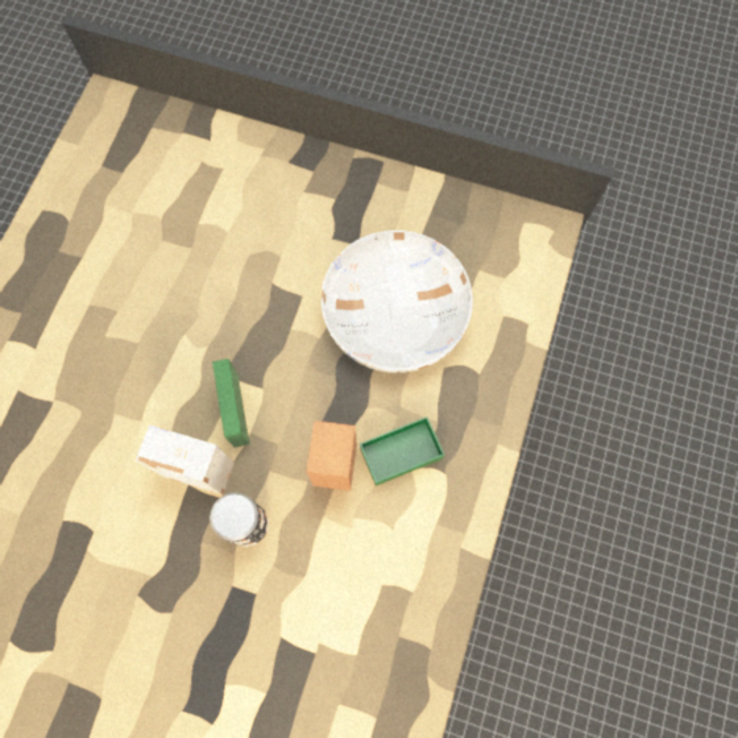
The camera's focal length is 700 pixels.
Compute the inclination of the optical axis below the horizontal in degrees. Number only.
72
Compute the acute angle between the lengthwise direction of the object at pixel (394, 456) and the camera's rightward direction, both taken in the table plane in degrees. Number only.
22
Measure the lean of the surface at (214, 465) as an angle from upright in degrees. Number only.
1
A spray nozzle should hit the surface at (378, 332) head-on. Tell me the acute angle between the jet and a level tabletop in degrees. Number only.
90
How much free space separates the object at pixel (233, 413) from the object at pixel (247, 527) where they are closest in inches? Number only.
3.5
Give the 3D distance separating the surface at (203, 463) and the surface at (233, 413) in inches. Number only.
4.2
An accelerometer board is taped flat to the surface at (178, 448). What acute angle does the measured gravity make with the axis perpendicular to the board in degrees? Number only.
0
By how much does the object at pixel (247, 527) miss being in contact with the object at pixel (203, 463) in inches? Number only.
1.1
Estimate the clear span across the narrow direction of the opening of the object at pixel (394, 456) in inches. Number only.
2.5
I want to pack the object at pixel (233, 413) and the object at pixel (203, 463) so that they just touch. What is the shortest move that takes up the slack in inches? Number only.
0.9
